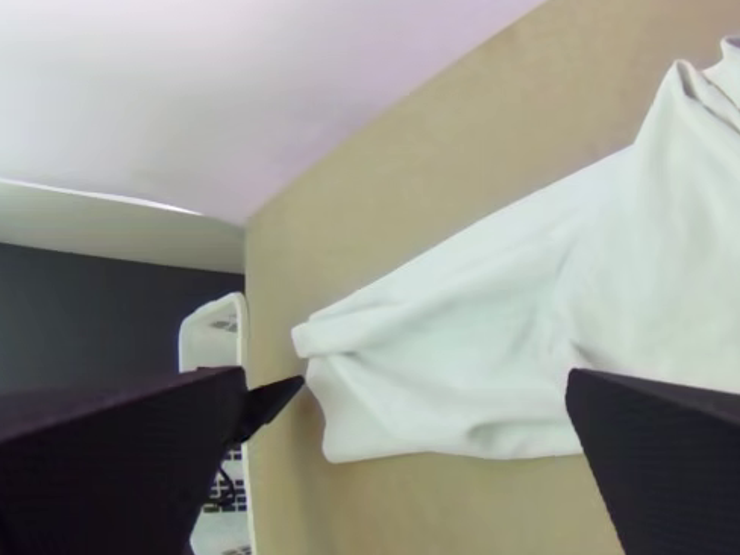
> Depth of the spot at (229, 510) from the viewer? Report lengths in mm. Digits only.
1118
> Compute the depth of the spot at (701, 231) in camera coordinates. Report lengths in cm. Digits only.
27.4
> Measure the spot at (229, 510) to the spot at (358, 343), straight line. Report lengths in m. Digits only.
0.817
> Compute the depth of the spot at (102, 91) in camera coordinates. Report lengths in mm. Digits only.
698
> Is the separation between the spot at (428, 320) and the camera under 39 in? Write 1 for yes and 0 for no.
1
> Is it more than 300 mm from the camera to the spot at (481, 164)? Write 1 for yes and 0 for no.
1
